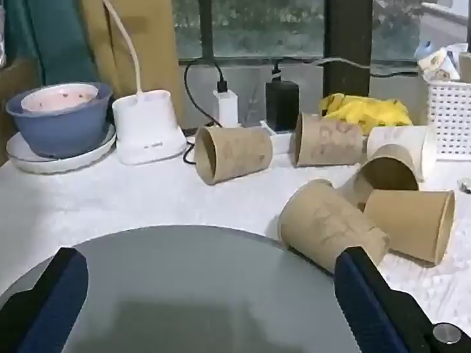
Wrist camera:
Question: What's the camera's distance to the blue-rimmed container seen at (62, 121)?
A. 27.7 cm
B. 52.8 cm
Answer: B

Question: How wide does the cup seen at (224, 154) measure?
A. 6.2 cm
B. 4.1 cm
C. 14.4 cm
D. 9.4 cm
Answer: A

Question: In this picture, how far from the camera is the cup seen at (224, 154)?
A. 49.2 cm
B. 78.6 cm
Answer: A

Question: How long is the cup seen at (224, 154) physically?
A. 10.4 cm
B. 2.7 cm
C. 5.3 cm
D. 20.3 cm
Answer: A

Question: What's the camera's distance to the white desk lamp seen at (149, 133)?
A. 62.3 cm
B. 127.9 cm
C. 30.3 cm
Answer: A

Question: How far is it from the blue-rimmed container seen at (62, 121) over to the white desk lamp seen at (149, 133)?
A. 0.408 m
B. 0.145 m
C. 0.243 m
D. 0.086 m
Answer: B

